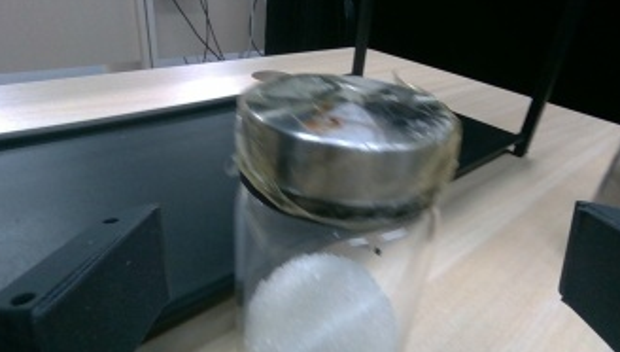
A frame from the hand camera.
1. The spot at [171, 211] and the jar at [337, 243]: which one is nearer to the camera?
the jar at [337, 243]
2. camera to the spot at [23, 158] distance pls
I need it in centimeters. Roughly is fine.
23 centimeters
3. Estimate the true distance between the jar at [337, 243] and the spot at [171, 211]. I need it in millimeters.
139 millimeters
